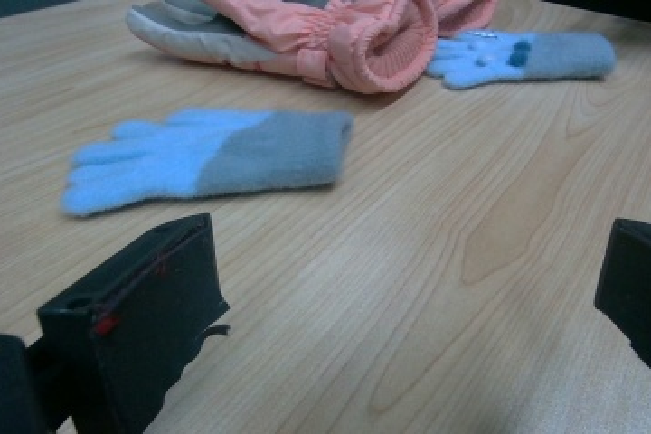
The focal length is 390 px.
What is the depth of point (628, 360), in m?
0.127
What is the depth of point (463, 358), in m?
0.127
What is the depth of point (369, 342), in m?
0.131
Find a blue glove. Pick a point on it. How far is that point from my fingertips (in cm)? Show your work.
Where the fingertips would meet: pixel (406, 239), depth ≈ 11.2 cm
Blue glove: pixel (487, 56), depth ≈ 27.1 cm
Forward = object depth − fingertip depth = 27.1 − 11.2 = 15.9 cm
Right of the fingertips ≈ 7.2 cm
Down from the fingertips ≈ -11.8 cm
Distance = √(forward² + right² + down²) = √(15.9² + 7.2² + (-11.8)²) = 21.1 cm
